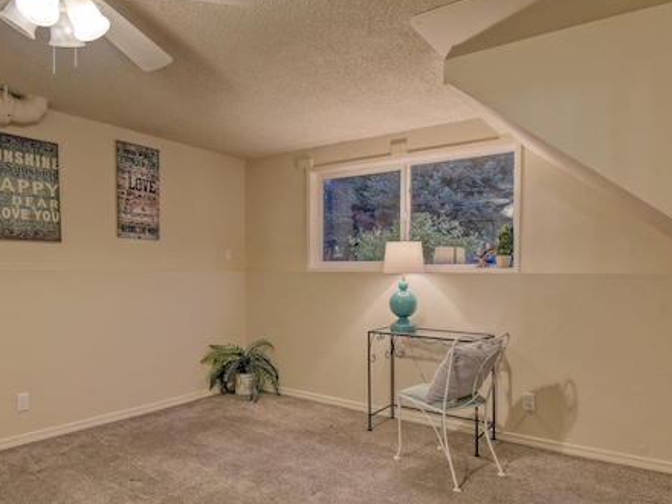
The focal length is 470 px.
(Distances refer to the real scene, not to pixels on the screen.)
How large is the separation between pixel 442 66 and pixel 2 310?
3.15 metres

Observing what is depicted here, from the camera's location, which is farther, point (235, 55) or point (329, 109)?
point (329, 109)

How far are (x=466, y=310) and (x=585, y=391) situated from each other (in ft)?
3.02

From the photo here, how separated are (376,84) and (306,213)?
1.74m

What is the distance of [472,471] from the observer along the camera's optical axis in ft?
9.03

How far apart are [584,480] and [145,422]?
120 inches

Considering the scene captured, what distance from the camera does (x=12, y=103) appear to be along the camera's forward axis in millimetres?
2979

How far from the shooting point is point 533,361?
323cm

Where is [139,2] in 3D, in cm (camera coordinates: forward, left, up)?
(201, 83, 105)

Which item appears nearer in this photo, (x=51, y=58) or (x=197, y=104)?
(x=51, y=58)

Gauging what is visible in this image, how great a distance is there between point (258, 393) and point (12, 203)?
2.52 m

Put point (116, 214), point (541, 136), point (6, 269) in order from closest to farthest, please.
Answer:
point (541, 136) < point (6, 269) < point (116, 214)

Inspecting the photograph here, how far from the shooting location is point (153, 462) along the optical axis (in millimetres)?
2779

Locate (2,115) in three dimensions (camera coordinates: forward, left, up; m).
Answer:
(2.94, 2.12, 0.86)

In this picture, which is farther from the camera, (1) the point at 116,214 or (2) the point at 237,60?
(1) the point at 116,214

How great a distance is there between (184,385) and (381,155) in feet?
8.82

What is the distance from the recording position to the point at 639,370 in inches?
114

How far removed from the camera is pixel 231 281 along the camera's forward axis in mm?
4676

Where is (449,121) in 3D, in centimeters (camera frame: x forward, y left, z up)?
(366, -85, 98)

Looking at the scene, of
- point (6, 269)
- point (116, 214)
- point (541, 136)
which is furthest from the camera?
point (116, 214)

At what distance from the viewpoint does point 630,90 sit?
207 centimetres

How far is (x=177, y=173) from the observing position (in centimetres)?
425

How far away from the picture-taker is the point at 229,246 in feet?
15.5
